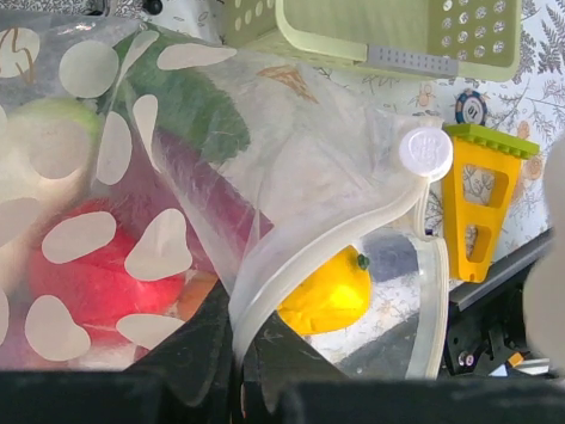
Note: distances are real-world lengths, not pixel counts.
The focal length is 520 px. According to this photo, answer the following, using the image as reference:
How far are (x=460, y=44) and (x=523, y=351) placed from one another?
0.996 ft

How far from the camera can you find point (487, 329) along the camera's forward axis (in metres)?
0.496

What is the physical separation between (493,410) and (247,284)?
0.077 meters

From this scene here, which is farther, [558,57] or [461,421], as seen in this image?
[558,57]

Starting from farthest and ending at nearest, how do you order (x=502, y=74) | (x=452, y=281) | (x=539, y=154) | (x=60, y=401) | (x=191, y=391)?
(x=539, y=154), (x=452, y=281), (x=502, y=74), (x=191, y=391), (x=60, y=401)

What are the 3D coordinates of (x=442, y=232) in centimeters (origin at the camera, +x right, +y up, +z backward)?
(14.4, -1.9, -47.6)

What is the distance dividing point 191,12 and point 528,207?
39.0cm

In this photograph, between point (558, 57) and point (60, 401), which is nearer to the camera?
point (60, 401)

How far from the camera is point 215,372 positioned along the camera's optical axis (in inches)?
3.16

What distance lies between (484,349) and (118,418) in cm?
51.6

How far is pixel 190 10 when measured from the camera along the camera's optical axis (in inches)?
13.46

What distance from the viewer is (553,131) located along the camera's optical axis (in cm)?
55.6

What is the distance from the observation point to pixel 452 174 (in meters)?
0.463

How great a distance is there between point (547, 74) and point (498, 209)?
16.3 cm

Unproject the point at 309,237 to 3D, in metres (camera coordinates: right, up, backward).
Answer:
(0.006, -0.005, -0.109)

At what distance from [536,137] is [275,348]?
1.735 feet

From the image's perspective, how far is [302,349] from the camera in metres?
0.093

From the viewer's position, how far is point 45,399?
3.2 cm

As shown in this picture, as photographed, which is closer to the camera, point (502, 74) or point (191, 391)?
point (191, 391)

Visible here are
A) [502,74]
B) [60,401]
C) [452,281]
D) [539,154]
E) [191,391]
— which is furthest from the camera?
[539,154]

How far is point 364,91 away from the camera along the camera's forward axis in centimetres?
42.1

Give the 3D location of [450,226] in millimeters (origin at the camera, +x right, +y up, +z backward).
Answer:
(150, -13, -470)

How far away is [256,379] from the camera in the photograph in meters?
0.077
